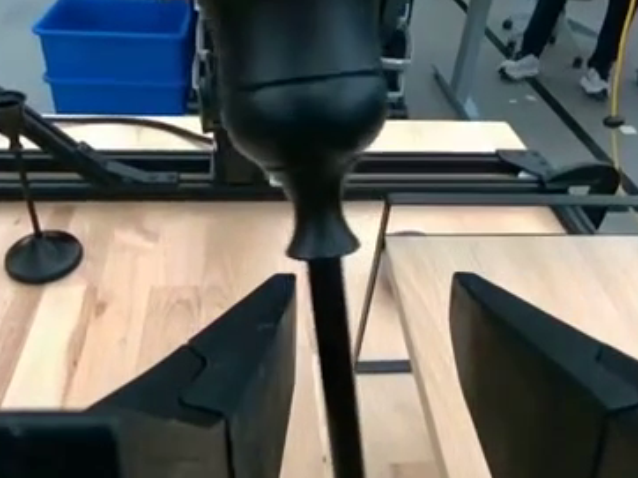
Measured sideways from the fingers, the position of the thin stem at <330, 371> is 0.8 centimetres left.
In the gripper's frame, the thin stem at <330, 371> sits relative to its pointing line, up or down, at 0.4 centimetres down.
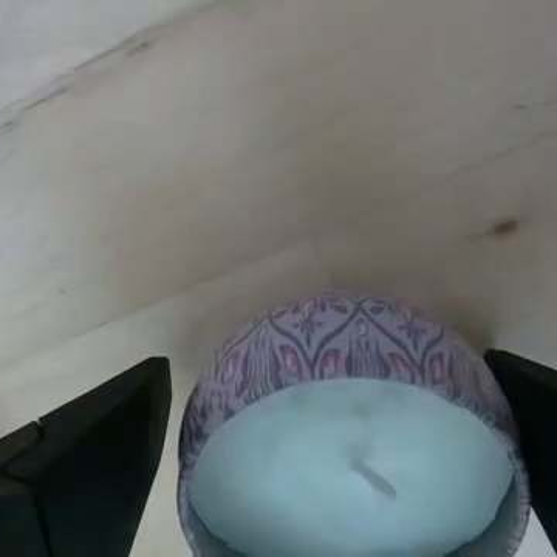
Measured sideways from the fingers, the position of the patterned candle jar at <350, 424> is 0.2 centimetres right.
